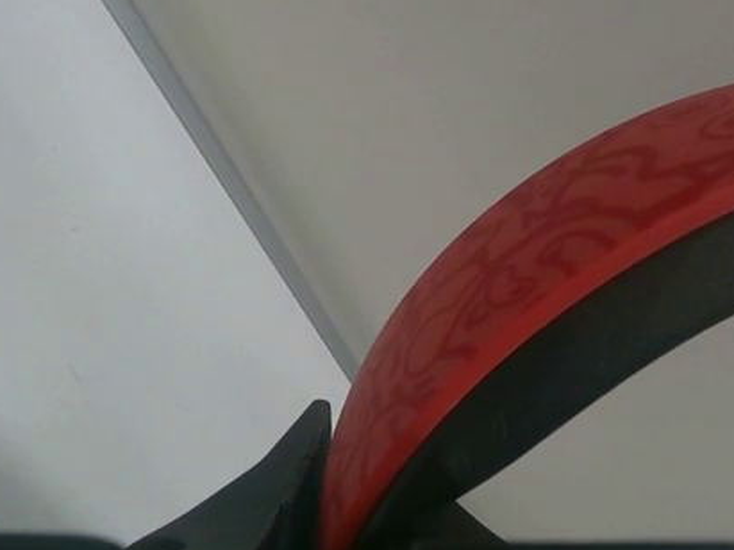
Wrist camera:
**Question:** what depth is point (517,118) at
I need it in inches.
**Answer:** 19.4 inches, roughly.

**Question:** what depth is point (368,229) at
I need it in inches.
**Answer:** 24.7 inches, roughly.

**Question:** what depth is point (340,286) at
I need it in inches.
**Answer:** 27.2 inches, roughly.

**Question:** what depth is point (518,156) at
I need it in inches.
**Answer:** 20.2 inches, roughly.

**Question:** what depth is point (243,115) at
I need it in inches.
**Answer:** 23.4 inches, roughly.

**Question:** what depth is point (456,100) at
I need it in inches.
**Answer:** 19.8 inches, roughly.

